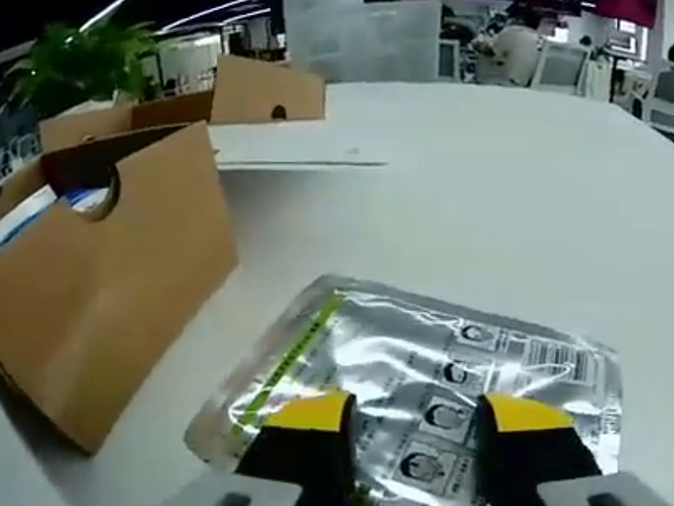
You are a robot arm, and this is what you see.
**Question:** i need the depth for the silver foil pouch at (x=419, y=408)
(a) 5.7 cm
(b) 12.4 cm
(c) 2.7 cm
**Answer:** b

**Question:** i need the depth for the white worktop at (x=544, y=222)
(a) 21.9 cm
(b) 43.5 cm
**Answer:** a

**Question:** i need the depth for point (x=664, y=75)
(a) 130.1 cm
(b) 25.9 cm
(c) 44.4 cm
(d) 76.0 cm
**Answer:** a

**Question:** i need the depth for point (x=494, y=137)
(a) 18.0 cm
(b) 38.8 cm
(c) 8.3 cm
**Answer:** b

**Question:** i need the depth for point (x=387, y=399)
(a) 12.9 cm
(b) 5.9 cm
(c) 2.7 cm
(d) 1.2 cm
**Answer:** a

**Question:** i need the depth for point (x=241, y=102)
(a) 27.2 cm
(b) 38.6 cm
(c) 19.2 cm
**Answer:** c

